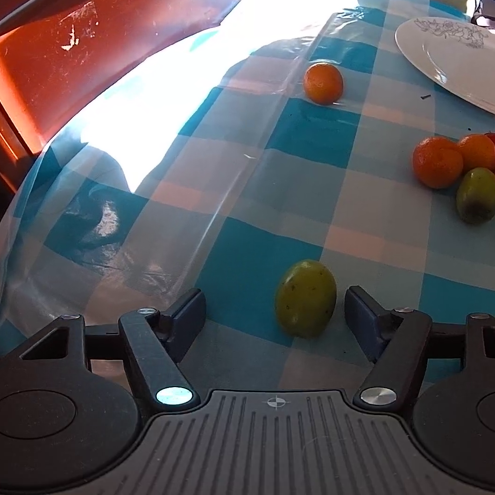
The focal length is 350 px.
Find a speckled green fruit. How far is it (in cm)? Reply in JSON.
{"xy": [306, 298], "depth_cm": 14.6}
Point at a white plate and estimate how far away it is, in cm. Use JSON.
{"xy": [487, 74], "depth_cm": 28.3}
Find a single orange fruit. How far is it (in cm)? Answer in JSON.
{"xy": [323, 82], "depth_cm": 23.6}
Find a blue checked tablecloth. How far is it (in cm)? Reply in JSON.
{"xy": [314, 130], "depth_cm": 23.5}
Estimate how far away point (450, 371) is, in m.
0.14
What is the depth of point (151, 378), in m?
0.07
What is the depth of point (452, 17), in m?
0.38
